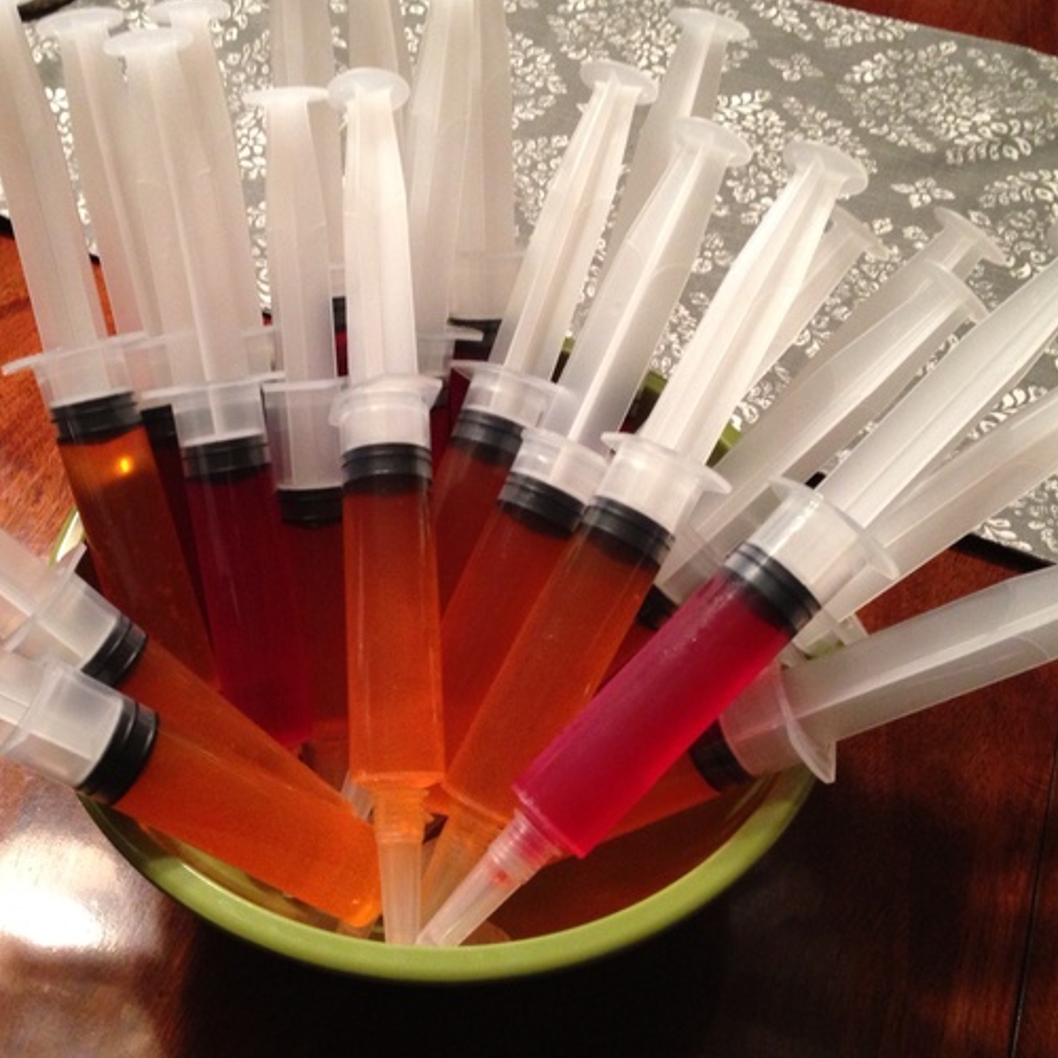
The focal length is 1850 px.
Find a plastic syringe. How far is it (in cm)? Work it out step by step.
Pixel: (388, 500)
Endpoints: (369, 68), (400, 938)
Apparent size = sqrt((400 - 369)**2 + (938 - 68)**2) = 871 px
True size ~ 23.3 cm
Depth = focal length * true size / apparent size = 1850 * 23.3 / 871 = 49.5 cm
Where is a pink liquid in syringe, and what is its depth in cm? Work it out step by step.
Pixel: (652, 712)
Endpoints: (540, 828), (762, 595)
Apparent size = sqrt((762 - 540)**2 + (828 - 595)**2) = 322 px
True size ~ 8.2 cm
Depth = focal length * true size / apparent size = 1850 * 8.2 / 322 = 47.1 cm
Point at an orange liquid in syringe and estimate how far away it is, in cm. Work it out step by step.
Pixel: (392, 633)
Endpoints: (384, 475), (398, 786)
Apparent size = sqrt((398 - 384)**2 + (786 - 475)**2) = 311 px
True size ~ 8.3 cm
Depth = focal length * true size / apparent size = 1850 * 8.3 / 311 = 49.4 cm
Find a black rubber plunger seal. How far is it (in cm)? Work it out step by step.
Pixel: (123, 754)
Endpoints: (98, 800), (149, 707)
Apparent size = sqrt((149 - 98)**2 + (800 - 707)**2) = 106 px
True size ~ 2.7 cm
Depth = focal length * true size / apparent size = 1850 * 2.7 / 106 = 47.1 cm
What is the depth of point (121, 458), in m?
0.52
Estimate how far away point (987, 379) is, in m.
0.50
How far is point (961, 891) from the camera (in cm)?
57.6
